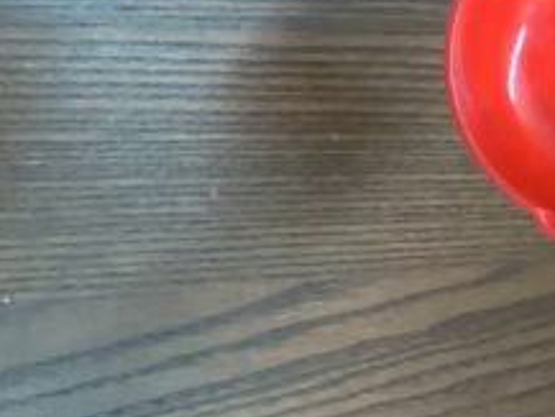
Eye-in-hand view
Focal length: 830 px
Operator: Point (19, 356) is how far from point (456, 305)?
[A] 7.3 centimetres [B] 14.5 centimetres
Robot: B
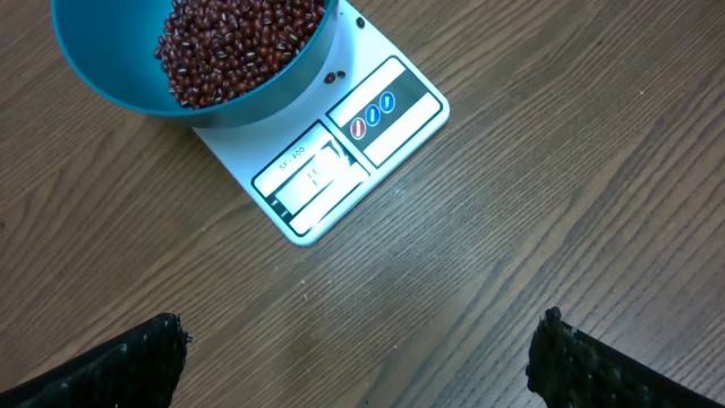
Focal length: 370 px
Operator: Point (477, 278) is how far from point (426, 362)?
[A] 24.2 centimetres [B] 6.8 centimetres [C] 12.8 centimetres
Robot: B
